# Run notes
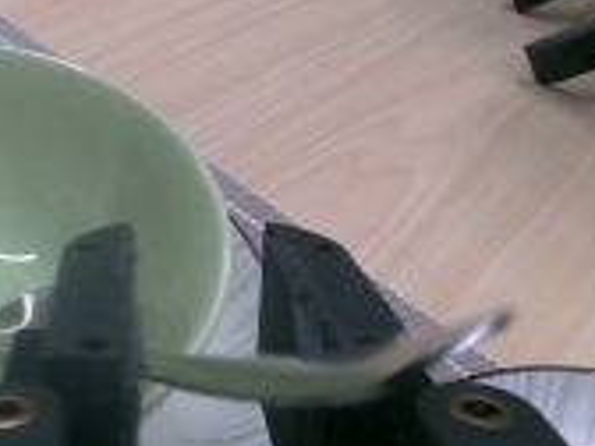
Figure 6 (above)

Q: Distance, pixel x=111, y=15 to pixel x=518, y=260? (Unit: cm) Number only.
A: 20.9
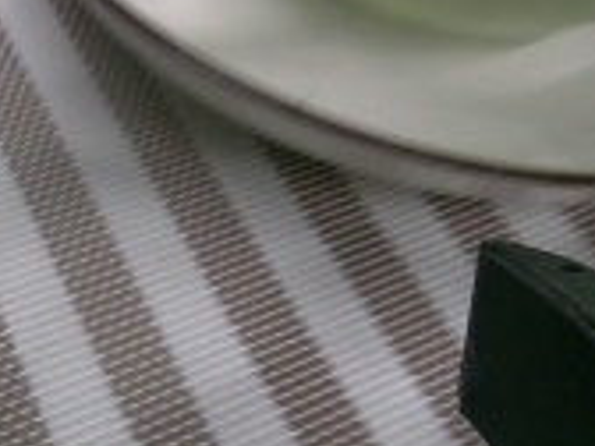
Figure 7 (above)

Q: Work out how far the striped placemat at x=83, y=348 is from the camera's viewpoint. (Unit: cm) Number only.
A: 11.9
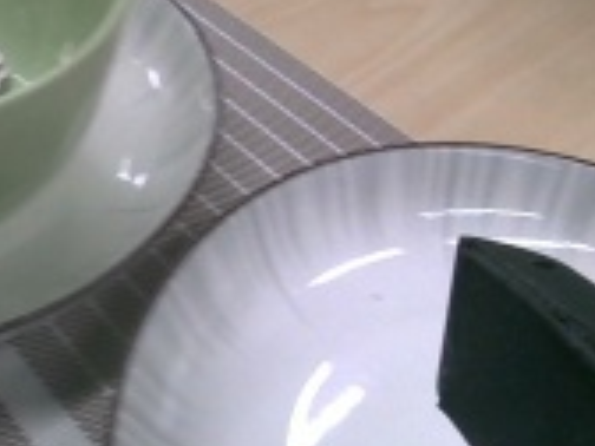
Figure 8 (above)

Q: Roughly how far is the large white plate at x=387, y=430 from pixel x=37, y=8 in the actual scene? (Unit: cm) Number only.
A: 15.6
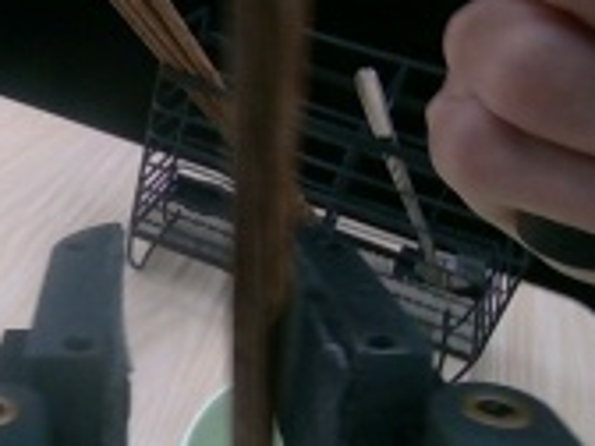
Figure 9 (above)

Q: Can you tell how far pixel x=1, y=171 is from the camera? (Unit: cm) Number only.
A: 51.5
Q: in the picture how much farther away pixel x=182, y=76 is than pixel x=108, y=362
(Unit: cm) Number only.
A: 31.2
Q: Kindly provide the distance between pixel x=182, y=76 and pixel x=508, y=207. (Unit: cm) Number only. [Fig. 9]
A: 26.3
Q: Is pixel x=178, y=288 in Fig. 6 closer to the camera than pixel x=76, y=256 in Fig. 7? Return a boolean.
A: false
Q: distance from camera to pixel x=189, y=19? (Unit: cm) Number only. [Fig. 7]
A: 16.3
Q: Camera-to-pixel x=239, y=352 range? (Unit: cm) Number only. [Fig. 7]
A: 12.6
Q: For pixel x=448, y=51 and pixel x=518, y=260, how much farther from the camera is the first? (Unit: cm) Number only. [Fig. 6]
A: 10.8
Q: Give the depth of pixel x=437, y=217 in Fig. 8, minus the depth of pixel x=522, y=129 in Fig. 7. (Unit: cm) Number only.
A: 4.9
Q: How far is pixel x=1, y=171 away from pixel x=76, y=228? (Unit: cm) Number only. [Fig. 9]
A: 8.4
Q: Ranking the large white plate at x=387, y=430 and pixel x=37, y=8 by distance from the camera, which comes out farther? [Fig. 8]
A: pixel x=37, y=8
